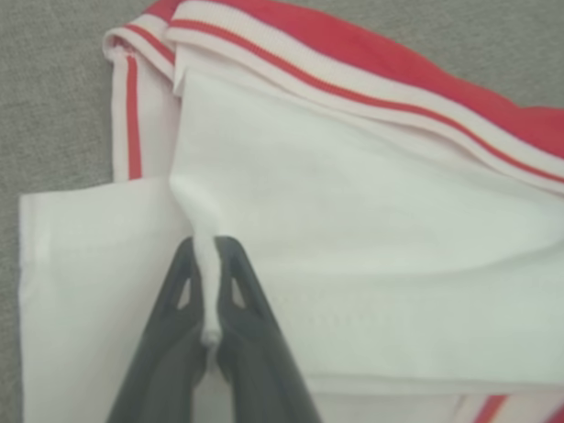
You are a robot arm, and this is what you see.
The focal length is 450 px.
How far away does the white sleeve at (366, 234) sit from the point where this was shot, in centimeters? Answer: Depth: 12.6 centimeters.
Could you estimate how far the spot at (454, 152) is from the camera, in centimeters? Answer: Looks like 15.2 centimeters.
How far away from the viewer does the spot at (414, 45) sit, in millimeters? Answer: Estimated at 191 millimeters.
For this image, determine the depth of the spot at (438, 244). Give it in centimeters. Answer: 13.0 centimeters.
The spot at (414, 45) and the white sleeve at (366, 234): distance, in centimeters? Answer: ~10.3 centimeters
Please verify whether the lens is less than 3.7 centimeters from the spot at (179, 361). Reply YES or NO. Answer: NO
